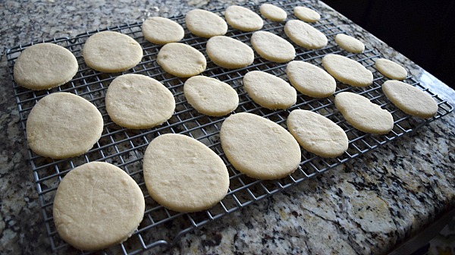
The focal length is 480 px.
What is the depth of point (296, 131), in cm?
44.1
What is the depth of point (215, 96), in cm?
46.5
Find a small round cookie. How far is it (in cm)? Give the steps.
Pixel: (97, 206)
Edge pixels: (55, 225), (139, 187)
Apparent size = √((139 - 55)² + (225 - 187)²) = 92 px
True size ≈ 6.8 cm
Distance = focal length × true size / apparent size = 480 × 6.8 / 92 = 35.5 cm
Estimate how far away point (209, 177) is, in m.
0.386
